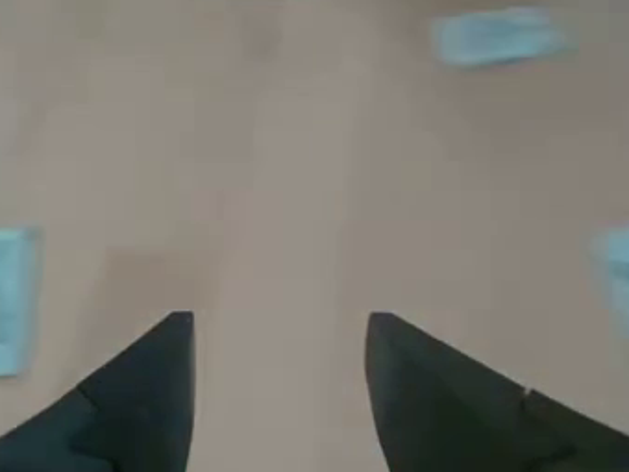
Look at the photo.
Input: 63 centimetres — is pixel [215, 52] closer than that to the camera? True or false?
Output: True
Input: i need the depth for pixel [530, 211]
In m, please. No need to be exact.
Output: 0.26 metres
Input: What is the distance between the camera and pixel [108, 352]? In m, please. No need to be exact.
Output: 0.21 metres
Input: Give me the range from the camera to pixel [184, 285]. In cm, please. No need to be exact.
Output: 22 centimetres
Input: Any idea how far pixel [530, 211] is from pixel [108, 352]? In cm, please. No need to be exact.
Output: 18 centimetres
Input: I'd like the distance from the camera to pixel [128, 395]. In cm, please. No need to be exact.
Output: 7 centimetres
